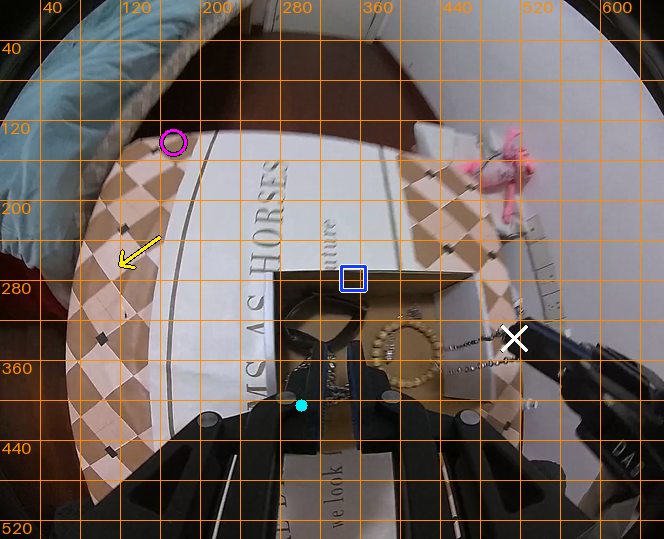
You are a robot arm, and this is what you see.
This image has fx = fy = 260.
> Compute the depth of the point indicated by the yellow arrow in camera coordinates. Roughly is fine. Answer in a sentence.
The z-distance from the camera to the point indicated by the yellow arrow is 0.20 m.
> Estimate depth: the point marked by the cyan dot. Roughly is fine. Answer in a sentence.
Seen from the camera, the point marked by the cyan dot lies at a depth of 0.08 m.
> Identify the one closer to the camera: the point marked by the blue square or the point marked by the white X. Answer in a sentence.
Of the point marked by the blue square and the point marked by the white X, the shallower in depth is the point marked by the white X.
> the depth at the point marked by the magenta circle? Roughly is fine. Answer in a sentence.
The point marked by the magenta circle appears at a camera distance of 0.25 m.
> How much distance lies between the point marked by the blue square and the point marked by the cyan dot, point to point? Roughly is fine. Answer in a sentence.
The direct distance between the point marked by the blue square and the point marked by the cyan dot works out to 0.12 m.
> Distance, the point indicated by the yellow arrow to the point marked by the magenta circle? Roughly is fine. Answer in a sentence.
The distance from the point indicated by the yellow arrow to the point marked by the magenta circle is 0.18 m.
